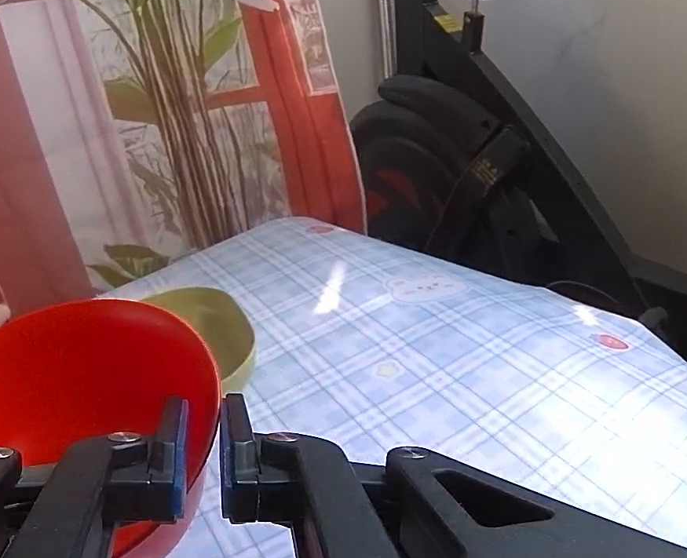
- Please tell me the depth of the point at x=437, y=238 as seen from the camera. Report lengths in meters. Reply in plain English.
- Relative to the camera, the point at x=437, y=238 sits at a depth of 0.837 m.
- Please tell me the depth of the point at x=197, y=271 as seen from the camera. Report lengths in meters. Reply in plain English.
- Relative to the camera, the point at x=197, y=271 sits at a depth of 0.563 m.
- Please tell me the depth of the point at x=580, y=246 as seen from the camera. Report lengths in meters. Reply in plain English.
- Relative to the camera, the point at x=580, y=246 sits at a depth of 0.676 m.
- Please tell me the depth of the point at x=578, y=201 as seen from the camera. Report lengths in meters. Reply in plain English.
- Relative to the camera, the point at x=578, y=201 sits at a depth of 0.653 m.
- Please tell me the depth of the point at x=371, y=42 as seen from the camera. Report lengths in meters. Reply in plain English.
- Relative to the camera, the point at x=371, y=42 sits at a depth of 1.130 m.
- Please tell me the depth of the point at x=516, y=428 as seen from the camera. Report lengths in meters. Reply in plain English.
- Relative to the camera, the point at x=516, y=428 sits at a depth of 0.320 m.
